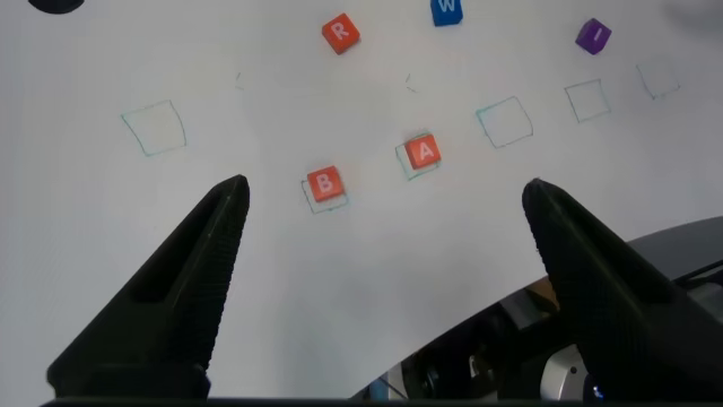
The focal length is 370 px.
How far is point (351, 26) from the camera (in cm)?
38.8
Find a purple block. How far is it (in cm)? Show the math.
Location: (593, 37)
Edges: (581, 28), (604, 44)
Apparent span = √((604 − 581)² + (44 − 28)²) = 28 px
True span ≈ 3.4 cm
Depth = focal length × true span / apparent span = 370 × 3.4 / 28 = 44.9 cm
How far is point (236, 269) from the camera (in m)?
0.371
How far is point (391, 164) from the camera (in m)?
0.402
